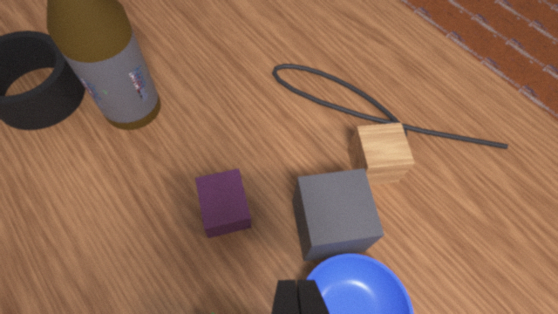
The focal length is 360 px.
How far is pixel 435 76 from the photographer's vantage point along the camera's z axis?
1.455ft

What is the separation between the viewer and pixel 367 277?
0.319 m

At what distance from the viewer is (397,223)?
354 mm

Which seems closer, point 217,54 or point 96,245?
point 96,245

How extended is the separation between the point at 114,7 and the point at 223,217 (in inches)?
7.56

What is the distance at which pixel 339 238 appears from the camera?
0.283 m

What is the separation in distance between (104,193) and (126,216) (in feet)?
0.115

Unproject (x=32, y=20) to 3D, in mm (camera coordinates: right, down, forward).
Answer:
(-308, -171, 450)

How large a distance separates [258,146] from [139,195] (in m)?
0.128

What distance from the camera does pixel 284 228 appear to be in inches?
13.60

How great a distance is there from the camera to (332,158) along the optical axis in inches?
15.09

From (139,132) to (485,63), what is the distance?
66.99 inches

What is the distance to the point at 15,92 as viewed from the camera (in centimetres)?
39.9

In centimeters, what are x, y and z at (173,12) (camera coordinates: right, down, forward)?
(-13.7, -18.8, 47.0)

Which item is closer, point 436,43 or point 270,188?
point 270,188

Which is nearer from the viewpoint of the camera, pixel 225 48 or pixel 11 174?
pixel 11 174

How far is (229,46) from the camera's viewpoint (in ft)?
1.469
